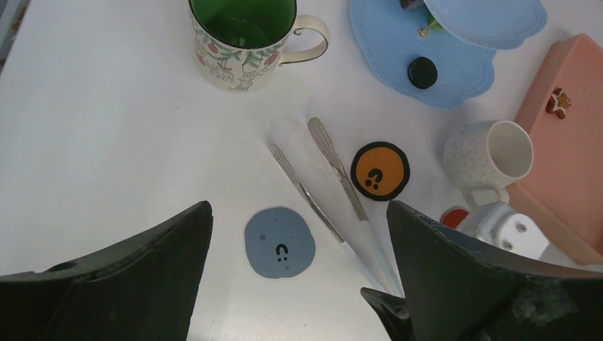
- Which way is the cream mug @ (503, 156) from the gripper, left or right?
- Right.
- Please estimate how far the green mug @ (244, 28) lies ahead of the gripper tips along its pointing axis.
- 30.1 centimetres.
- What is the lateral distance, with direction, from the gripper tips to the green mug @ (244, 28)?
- Left: 7.1 centimetres.
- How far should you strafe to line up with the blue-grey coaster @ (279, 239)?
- Left: 2.6 centimetres.
